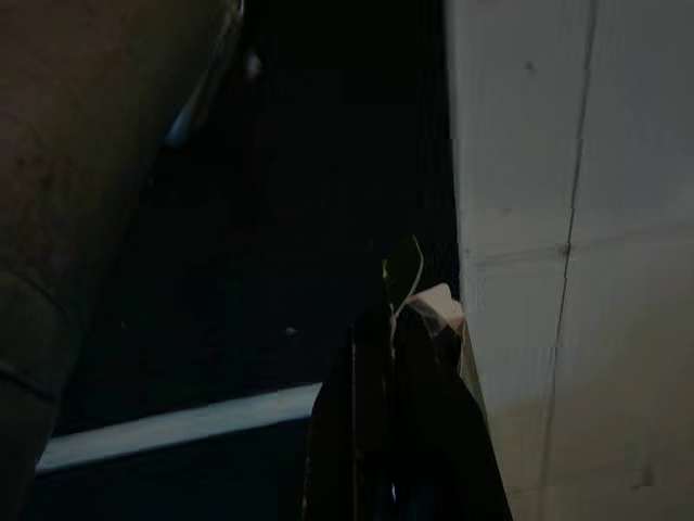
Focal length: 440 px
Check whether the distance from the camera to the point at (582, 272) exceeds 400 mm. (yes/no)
yes
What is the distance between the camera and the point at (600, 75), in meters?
~0.610 m
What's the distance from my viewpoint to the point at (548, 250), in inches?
~27.7 in
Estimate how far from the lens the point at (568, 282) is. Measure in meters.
~0.738 m
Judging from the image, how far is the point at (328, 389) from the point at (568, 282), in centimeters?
~75.7 cm
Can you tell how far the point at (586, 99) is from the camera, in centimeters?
~62.0 cm
